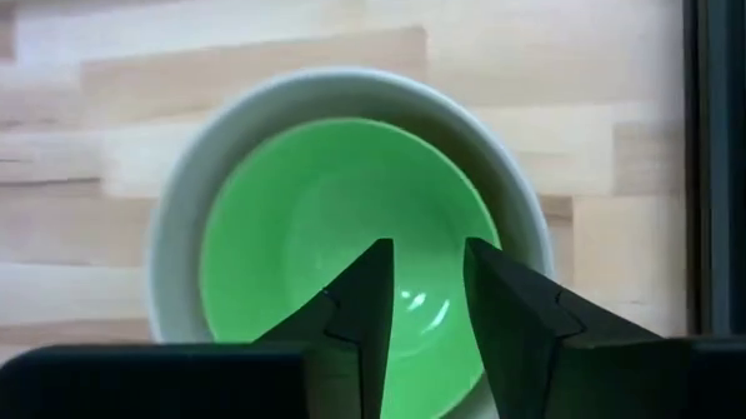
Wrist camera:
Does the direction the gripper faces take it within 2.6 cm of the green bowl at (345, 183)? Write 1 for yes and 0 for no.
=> 0
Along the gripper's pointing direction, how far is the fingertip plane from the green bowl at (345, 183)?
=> Approx. 8.6 cm.
